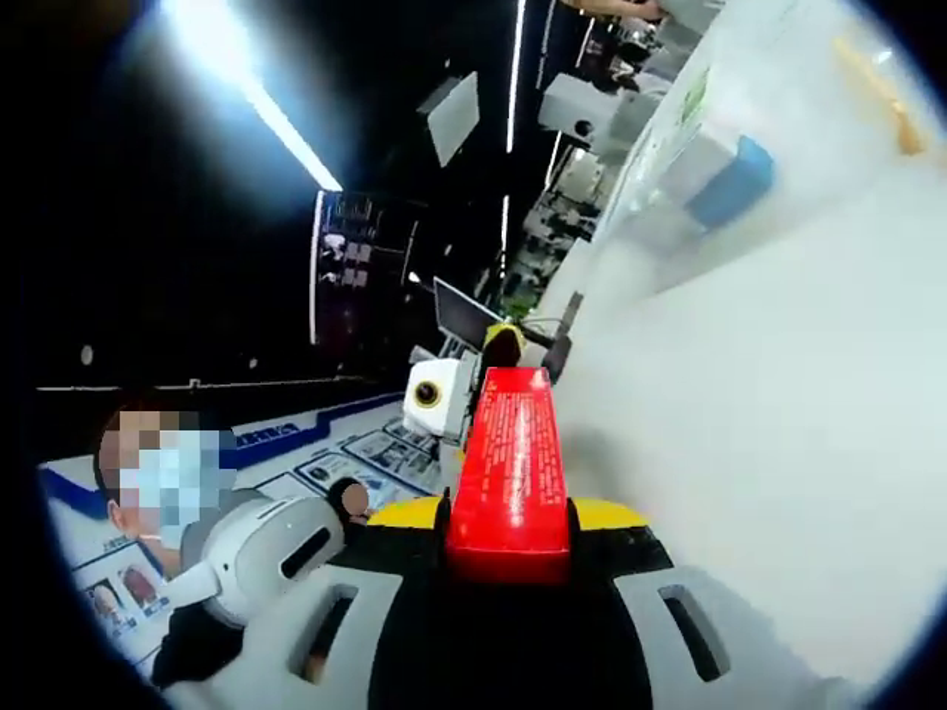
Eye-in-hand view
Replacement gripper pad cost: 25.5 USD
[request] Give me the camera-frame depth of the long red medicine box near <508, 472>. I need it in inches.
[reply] about 4.6 inches
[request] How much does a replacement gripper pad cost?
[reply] 25.5 USD
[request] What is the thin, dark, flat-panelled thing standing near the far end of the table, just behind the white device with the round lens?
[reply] It looks like a monitor or laptop screen.
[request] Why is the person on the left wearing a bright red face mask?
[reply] The mask is light blue, not red.
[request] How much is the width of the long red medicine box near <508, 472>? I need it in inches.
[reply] about 1.6 inches
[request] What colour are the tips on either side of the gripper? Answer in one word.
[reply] Yellow
